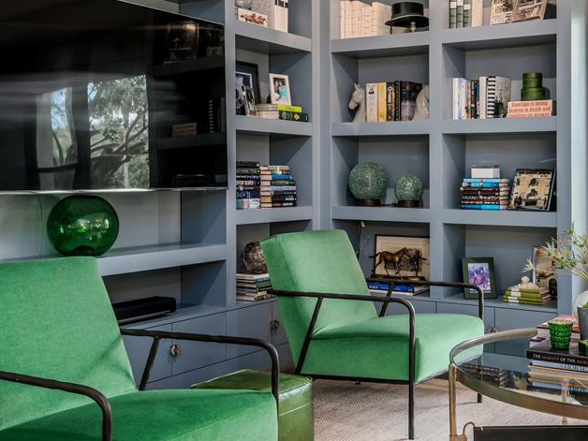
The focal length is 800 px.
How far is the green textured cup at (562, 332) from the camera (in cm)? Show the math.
Edge pixels: (560, 318), (560, 350)
Actual size ≈ 10.3 cm
Size in the image = 350 − 318 = 32 px
Depth = focal length × actual size ÷ size in the image = 800 × 10.3 ÷ 32 = 257.5 cm
